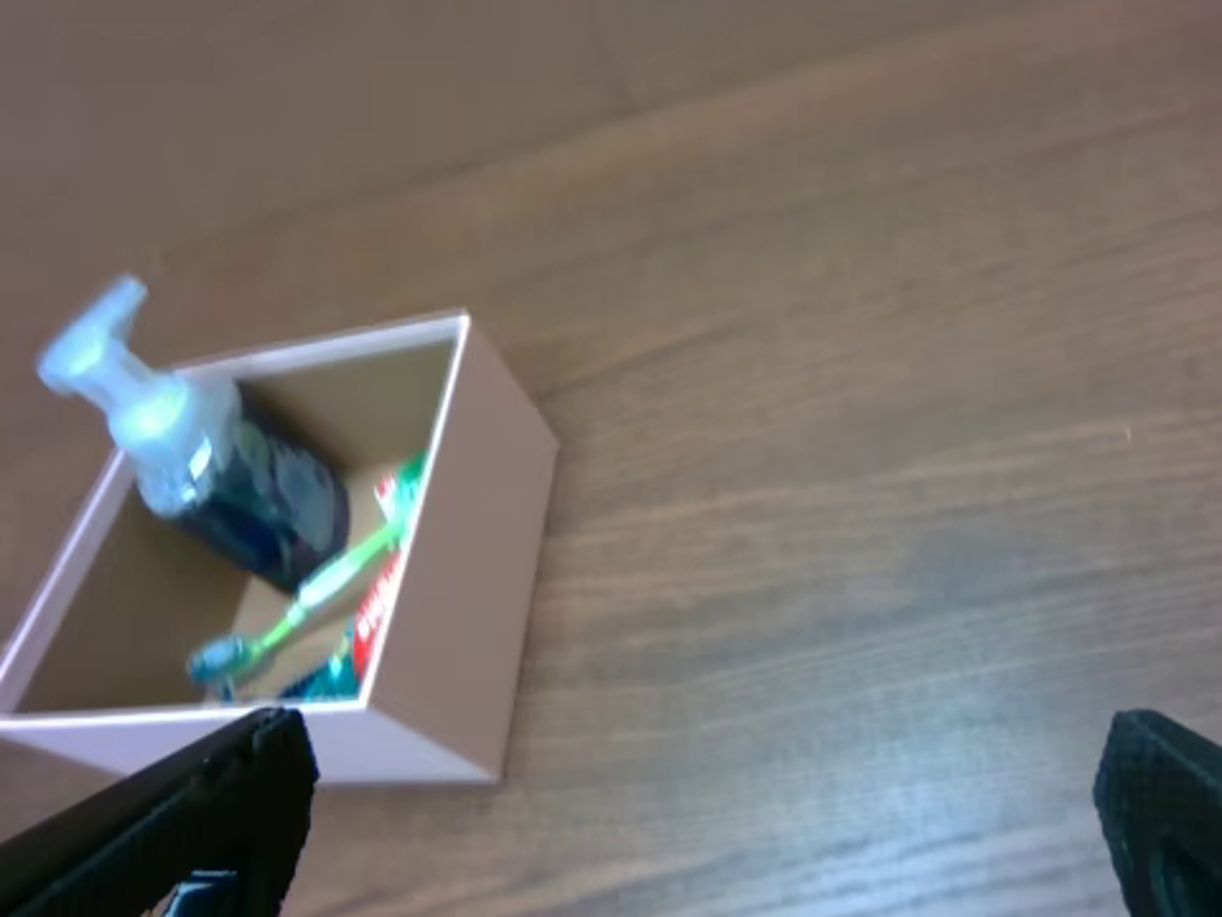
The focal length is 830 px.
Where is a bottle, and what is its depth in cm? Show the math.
Pixel: (232, 480)
Opposite edges: (72, 325), (320, 564)
Span in the image = sqrt((320 - 72)^2 + (564 - 325)^2) = 344 px
Actual span: about 16.0 cm
Distance = focal length * actual span / span in the image = 830 * 16.0 / 344 = 38.6 cm
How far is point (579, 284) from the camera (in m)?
0.541
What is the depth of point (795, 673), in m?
0.351
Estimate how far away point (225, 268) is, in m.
0.687
